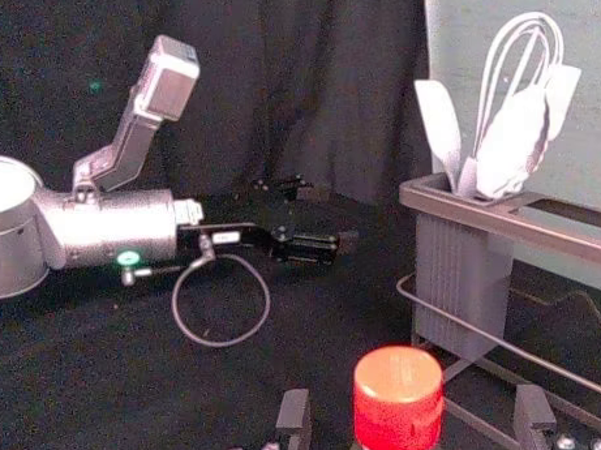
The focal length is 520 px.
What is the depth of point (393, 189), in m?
1.017
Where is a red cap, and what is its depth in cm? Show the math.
Pixel: (399, 403)
Edges: (353, 402), (442, 402)
Span in the image = 442 - 353 = 89 px
True span ≈ 2.9 cm
Depth = focal length * true span / span in the image = 520 * 2.9 / 89 = 16.9 cm
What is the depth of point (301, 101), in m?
0.950
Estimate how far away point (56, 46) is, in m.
0.697
